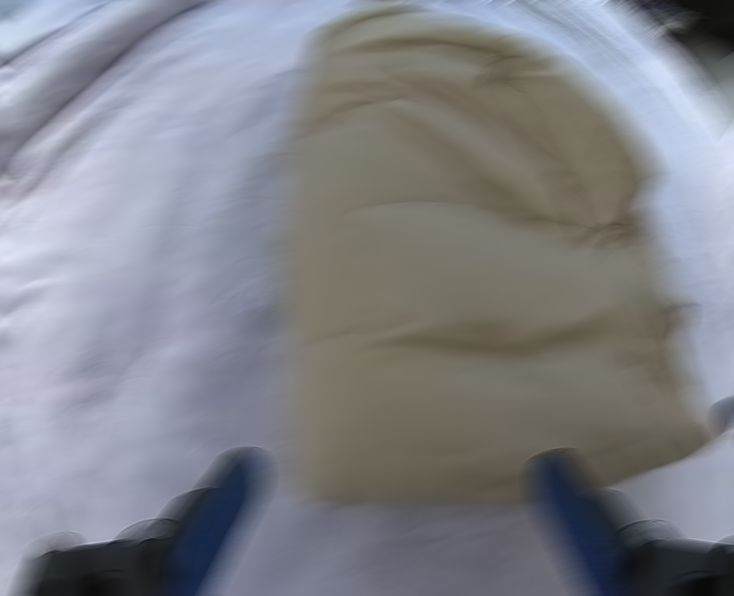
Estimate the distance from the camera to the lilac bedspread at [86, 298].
25.1 centimeters
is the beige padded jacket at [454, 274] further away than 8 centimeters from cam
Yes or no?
Yes
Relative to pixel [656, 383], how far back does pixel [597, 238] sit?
3.4 centimeters
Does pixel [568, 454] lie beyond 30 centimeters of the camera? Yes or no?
No
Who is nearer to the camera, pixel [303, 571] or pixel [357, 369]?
Pixel [357, 369]
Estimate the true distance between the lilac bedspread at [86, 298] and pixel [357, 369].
24.9 centimeters
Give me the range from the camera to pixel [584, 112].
20.0 centimeters
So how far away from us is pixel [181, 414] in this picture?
22.7 centimeters
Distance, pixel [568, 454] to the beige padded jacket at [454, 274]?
9.7 centimeters
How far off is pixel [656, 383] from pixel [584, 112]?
17.8 centimeters
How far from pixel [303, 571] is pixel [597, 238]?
28.0 centimeters
